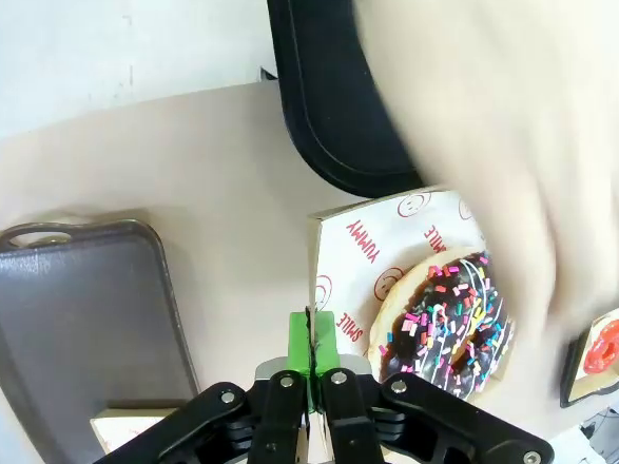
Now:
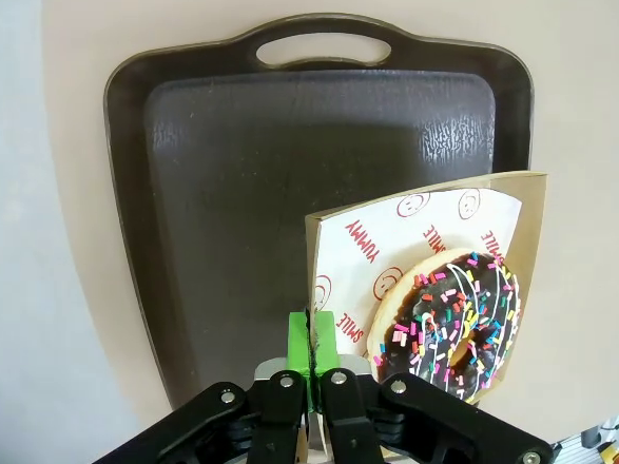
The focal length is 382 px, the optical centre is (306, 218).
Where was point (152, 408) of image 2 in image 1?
[30, 448]
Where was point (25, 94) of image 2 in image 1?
out of view
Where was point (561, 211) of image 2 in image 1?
[245, 323]
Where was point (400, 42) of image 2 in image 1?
[68, 231]
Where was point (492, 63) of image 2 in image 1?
[135, 229]
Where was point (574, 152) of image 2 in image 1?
[243, 275]
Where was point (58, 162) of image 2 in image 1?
out of view
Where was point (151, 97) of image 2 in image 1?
out of view
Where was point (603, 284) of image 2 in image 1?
hidden
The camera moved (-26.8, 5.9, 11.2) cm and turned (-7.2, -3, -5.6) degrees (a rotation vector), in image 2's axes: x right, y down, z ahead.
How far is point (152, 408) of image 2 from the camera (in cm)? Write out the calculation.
In image 1: (30, 448)
Lens distortion: too large to triangulate
Estimated depth: about 33.6 cm
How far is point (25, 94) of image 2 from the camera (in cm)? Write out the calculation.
In image 1: out of view, so can't triangulate
Estimated depth: about 23.4 cm
